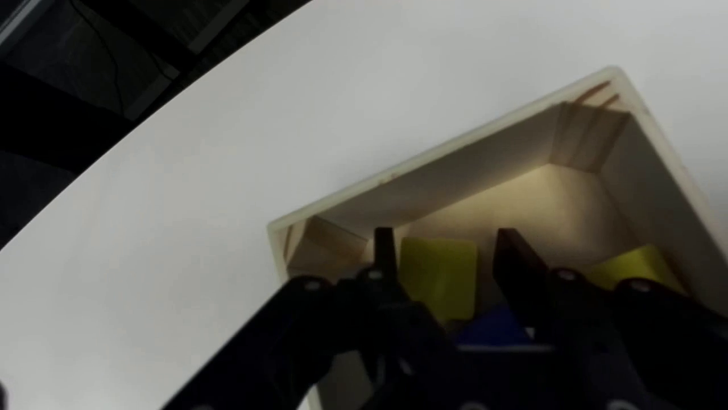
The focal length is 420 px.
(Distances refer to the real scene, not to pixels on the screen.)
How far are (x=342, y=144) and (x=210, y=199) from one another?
0.09 meters

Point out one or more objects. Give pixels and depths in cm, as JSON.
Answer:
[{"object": "yellow block", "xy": [446, 270], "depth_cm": 17.8}, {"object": "blue block", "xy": [496, 329], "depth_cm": 14.5}]

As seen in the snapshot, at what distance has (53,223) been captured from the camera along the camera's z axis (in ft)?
0.95

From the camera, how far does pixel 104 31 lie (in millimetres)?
1521

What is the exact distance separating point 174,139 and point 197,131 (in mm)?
18

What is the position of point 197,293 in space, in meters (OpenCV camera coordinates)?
(-0.097, 0.050, 0.239)

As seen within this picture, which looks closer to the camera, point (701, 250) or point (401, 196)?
point (701, 250)

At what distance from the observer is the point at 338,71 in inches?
9.53

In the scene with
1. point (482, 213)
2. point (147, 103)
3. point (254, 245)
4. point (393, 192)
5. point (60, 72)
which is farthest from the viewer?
point (60, 72)

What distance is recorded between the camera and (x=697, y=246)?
120 millimetres

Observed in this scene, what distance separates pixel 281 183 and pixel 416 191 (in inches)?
3.85

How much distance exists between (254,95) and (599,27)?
0.624 ft

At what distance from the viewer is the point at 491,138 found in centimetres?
14.3

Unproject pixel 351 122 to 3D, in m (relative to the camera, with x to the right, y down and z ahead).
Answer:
(-0.009, -0.047, 0.231)

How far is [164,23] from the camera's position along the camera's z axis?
56.86 inches

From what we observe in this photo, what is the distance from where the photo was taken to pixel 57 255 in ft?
0.93

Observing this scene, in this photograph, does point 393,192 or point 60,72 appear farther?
point 60,72

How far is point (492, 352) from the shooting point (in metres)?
0.10
